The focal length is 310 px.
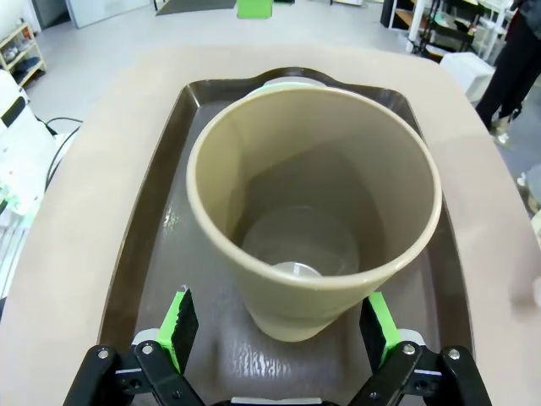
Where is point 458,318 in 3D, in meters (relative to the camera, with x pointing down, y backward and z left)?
(0.085, -0.199, -0.144)

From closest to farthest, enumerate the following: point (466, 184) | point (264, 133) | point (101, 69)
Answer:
point (264, 133), point (466, 184), point (101, 69)

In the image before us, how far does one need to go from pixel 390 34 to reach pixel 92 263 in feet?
10.07

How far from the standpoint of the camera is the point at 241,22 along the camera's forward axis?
8.089ft

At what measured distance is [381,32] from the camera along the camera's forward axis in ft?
8.01

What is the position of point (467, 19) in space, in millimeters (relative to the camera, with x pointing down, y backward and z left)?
(-1548, -1796, -1580)

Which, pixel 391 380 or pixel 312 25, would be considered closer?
pixel 391 380

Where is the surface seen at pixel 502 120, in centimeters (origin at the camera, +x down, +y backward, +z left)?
(-61.6, -163.8, -157.4)

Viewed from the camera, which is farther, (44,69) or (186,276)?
(44,69)

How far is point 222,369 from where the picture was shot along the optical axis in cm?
19.9

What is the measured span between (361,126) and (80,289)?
0.864 feet

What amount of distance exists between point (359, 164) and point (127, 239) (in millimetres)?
199

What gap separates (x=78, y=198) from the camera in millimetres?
293

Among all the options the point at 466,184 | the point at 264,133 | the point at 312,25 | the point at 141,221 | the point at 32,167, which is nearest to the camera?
the point at 264,133

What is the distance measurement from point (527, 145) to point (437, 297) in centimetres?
235.3

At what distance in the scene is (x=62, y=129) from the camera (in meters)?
1.65

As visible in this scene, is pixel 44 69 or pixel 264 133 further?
pixel 44 69

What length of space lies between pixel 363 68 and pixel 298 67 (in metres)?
0.11

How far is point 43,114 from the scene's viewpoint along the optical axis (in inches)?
71.04

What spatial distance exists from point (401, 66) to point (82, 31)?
391.4cm

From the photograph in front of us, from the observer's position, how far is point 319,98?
0.396 ft

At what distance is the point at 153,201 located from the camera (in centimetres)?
27.5

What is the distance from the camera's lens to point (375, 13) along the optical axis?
2.75m
